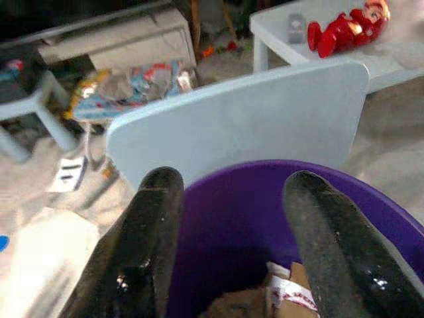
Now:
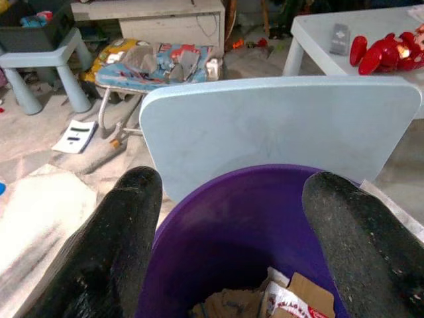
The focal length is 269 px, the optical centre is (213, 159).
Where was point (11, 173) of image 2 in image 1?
[11, 224]
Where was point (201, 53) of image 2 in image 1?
[173, 69]
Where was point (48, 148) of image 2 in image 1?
[43, 192]
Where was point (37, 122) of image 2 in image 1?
[28, 169]
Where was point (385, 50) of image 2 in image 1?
[338, 30]
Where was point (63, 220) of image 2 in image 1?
[70, 260]
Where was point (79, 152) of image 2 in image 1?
[74, 189]
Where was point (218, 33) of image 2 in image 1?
[186, 46]
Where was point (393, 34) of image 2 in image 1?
[343, 13]
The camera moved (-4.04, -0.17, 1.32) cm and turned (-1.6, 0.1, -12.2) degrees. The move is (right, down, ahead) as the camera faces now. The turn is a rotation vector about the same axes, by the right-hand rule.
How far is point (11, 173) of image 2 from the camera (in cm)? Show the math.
Same point in image 1: (11, 224)
Lens distortion: small
With the camera's turn undone = (11, 224) rotated by (1.6, -0.1, 12.2) degrees = (3, 172)
Disparity in x = 3 − 11 = -8 px, too small to triangulate
Depth by eye ≈ 103.4 cm
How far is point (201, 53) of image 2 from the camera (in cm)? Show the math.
Same point in image 1: (173, 69)
Lens distortion: small
With the camera's turn undone = (173, 69) rotated by (1.6, -0.1, 12.2) degrees = (193, 54)
Disparity in x = 193 − 201 = -8 px, too small to triangulate
Depth by eye ≈ 122.1 cm
